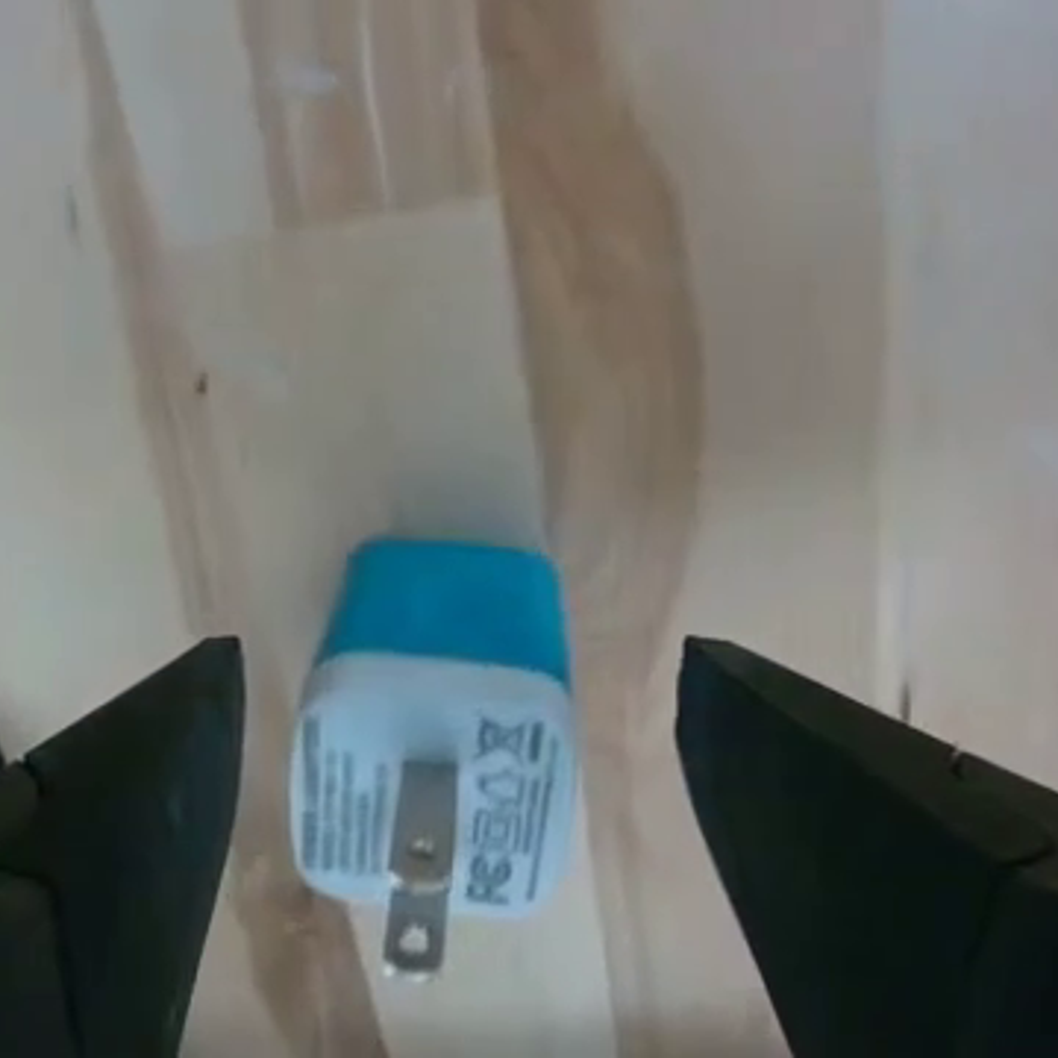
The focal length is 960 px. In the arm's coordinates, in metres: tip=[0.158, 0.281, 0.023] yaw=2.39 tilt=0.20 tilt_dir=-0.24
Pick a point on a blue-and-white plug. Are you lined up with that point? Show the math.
Blue-and-white plug: pixel (436, 747)
Spot straight below the gripper: (481, 688)
Gap right in the image ≈ -0.004 m
Gap up in the image ≈ -0.003 m
Image right, in the arm's axes = (cos(yaw), sin(yaw)) = (cos(2.39), sin(2.39)) = (-0.731, 0.683)
Image up, in the arm's axes = (-sin(yaw), cos(yaw)) = (-0.683, -0.731)
Move = gap right × image right + gap up × image up = -0.004 × (-0.731, 0.683) + (-0.003) × (-0.683, -0.731) = (0.005, -0.001) m
Goal = tip + move = (0.158, 0.281) + (0.005, -0.001) = (0.163, 0.280) m
Length of the move = √(0.005² + (-0.001)²) = 0.005 m
Lined up (within 0.02 m)? 0.005 < 0.02, so yes
